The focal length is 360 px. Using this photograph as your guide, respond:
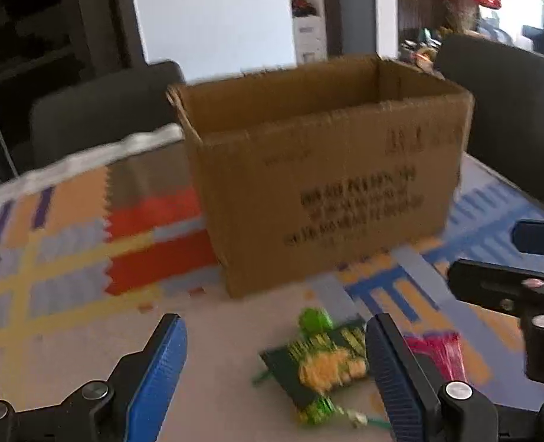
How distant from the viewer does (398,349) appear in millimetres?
87

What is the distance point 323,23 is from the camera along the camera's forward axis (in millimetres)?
3218

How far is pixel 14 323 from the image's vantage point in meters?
0.297

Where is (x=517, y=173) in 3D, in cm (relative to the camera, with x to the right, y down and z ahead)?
(54.1, -10.7, 66.3)

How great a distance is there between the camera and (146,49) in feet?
3.889

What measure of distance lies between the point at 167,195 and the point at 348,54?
351.3 cm

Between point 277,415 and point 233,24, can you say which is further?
point 233,24

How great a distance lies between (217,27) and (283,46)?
289mm

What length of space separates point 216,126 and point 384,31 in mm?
2569

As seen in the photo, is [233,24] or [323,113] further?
[233,24]

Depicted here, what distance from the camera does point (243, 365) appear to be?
0.838 ft

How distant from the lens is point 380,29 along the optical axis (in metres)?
2.401

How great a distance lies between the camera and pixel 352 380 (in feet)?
0.709

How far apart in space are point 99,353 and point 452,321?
0.296 m

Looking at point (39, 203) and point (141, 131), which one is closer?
point (39, 203)

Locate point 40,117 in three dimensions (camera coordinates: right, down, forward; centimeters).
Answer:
(-50.6, -22.9, 65.3)

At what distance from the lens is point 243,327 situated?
0.283 metres
